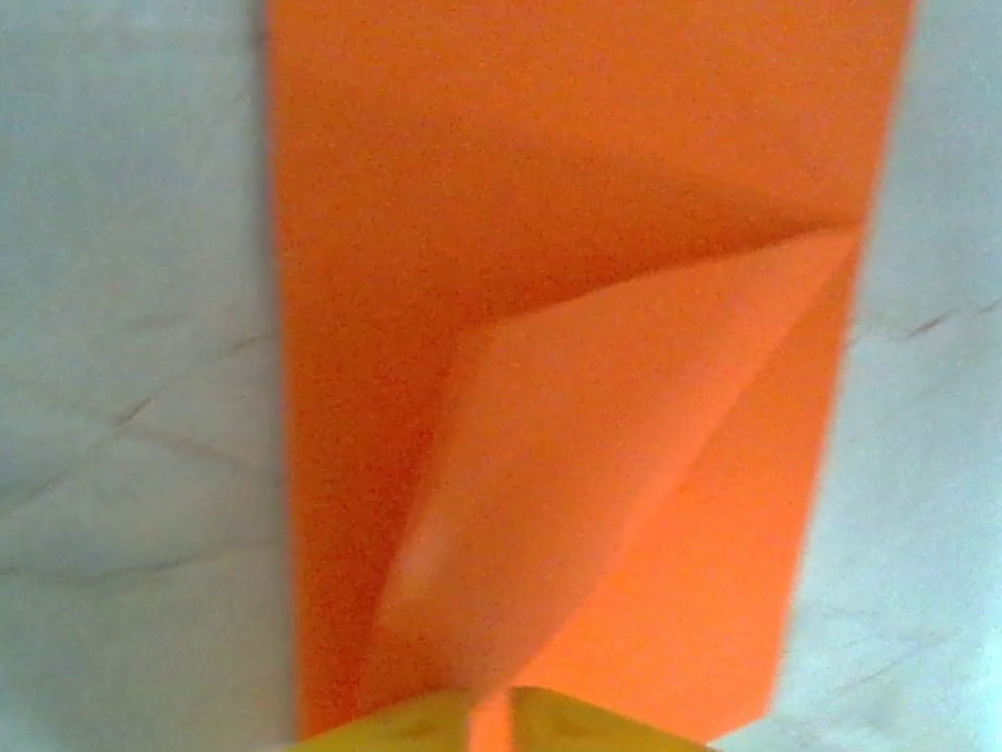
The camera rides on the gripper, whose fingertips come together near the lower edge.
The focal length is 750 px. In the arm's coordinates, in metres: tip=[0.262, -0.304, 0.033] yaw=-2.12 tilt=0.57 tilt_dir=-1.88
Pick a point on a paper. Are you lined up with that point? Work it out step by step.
Paper: at (570, 369)
Where the gripper would land: (446, 682)
Gap right in the picture ~ 0.019 m
Gap up in the picture ~ 0.041 m
Picture right, in the arm's axes = (cos(yaw), sin(yaw)) = (cos(-2.12), sin(-2.12)) = (-0.522, -0.853)
Picture up, in the arm's axes = (-sin(yaw), cos(yaw)) = (0.853, -0.522)
Move = gap right * picture right + gap up * picture up = 0.019 * (-0.522, -0.853) + 0.041 * (0.853, -0.522) = (0.025, -0.038) m
New position = tip + move = (0.262, -0.304) + (0.025, -0.038) = (0.287, -0.342) m
Distance to move = sqrt(0.025**2 + (-0.038)**2) = 0.045 m
Lined up (within 0.02 m)? 0.045 >= 0.02, so no
